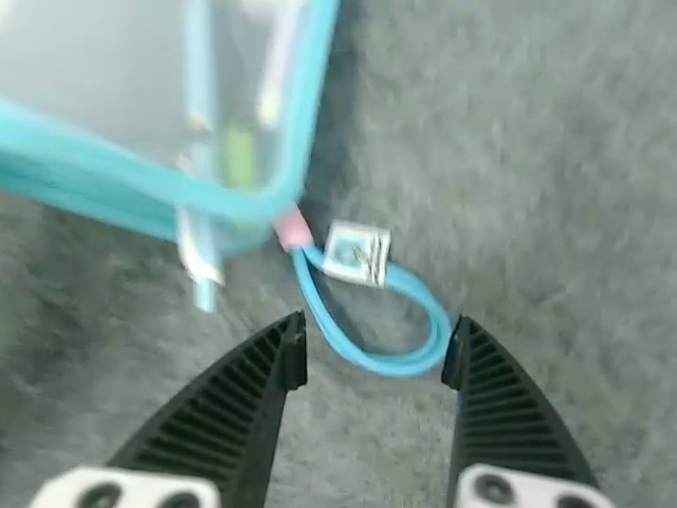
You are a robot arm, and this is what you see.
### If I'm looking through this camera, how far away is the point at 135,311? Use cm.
22.3 cm

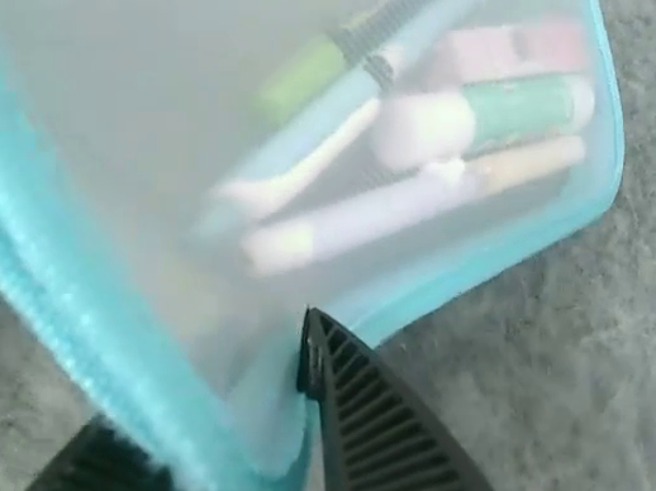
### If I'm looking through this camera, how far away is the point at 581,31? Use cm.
20.3 cm

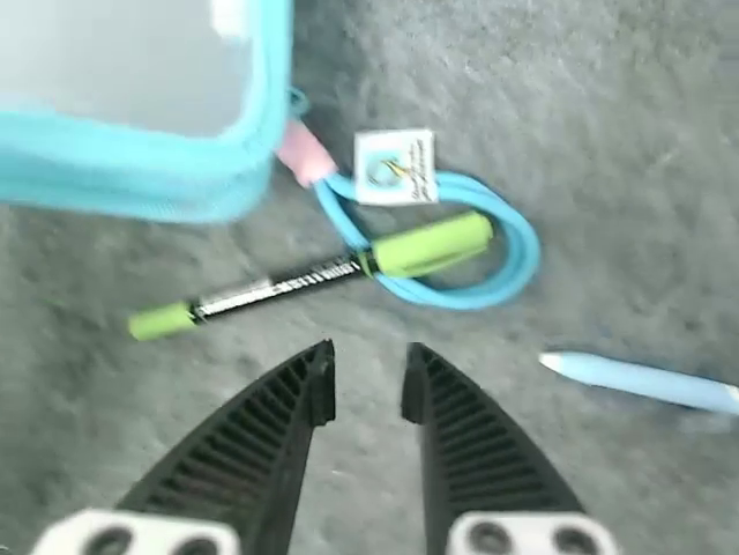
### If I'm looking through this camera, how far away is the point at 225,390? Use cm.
21.0 cm

